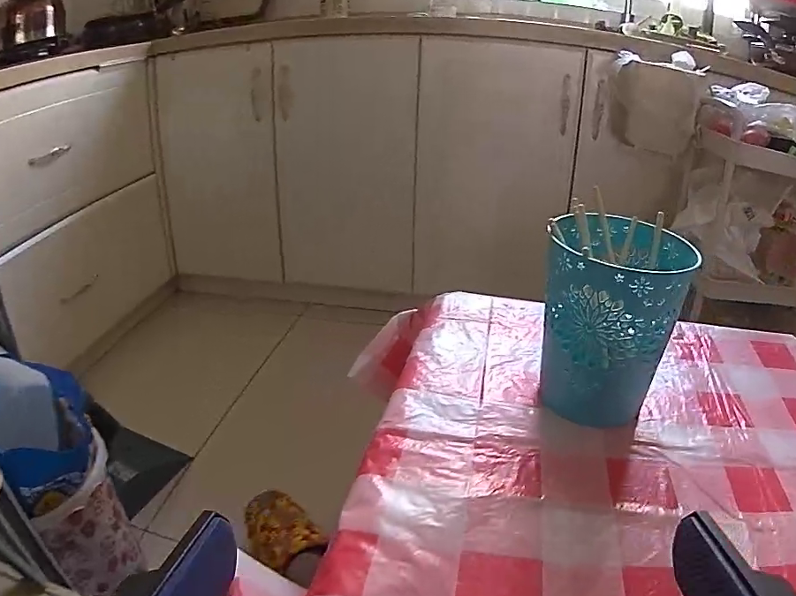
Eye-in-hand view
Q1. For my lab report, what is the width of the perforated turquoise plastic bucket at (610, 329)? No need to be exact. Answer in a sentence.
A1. I'd put it at 11 centimetres.

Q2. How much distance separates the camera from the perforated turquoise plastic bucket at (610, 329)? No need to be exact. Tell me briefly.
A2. 41 centimetres or so.

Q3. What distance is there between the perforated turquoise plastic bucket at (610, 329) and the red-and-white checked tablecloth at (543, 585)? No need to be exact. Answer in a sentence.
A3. They're about 20 centimetres apart.

